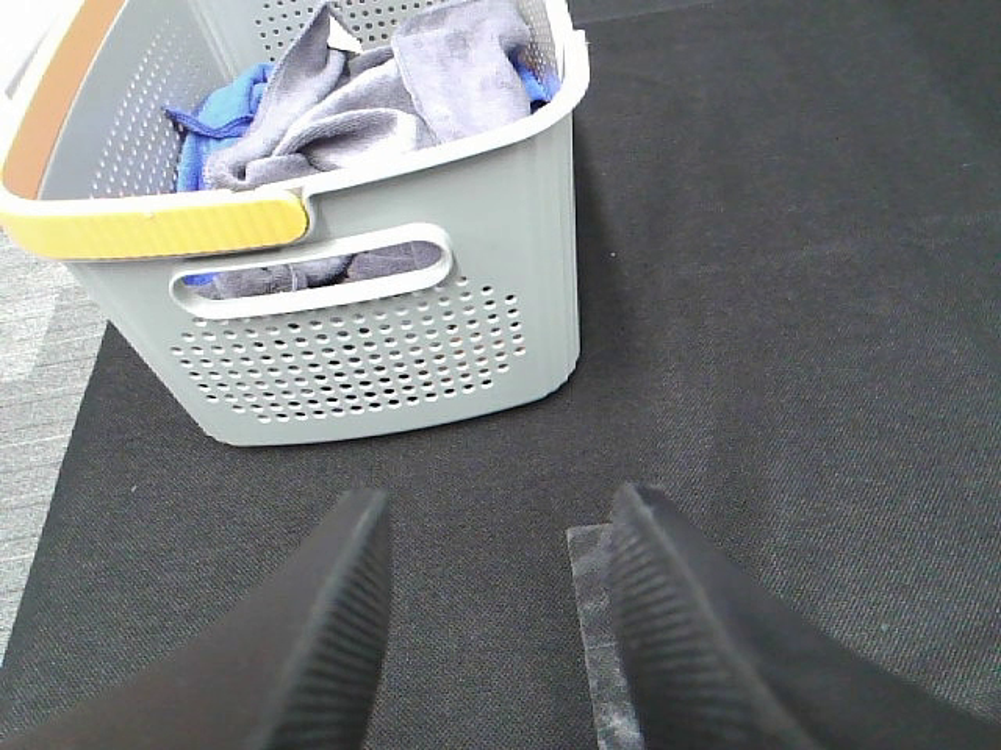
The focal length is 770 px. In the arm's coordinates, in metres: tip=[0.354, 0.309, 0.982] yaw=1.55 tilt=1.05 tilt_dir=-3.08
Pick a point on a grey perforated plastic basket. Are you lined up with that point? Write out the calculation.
Grey perforated plastic basket: at (391, 360)
Where the gripper would land if lowered straight down: below the picture
Gap right in the picture ≈ -0.074 m
Gap up in the picture ≈ 0.184 m
Picture right, in the arm's axes = (cos(yaw), sin(yaw)) = (cos(1.55), sin(1.55)) = (0.021, 1.000)
Picture up, in the arm's axes = (-sin(yaw), cos(yaw)) = (-1.000, 0.021)
Move = gap right · picture right + gap up · picture up = -0.074 · (0.021, 1.000) + 0.184 · (-1.000, 0.021) = (-0.186, -0.070) m
New position = tip + move = (0.354, 0.309) + (-0.186, -0.070) = (0.168, 0.239) m
Distance to move = √((-0.186)² + (-0.070)²) = 0.199 m
Lined up (within 0.02 m)? 0.199 ≥ 0.02, so no
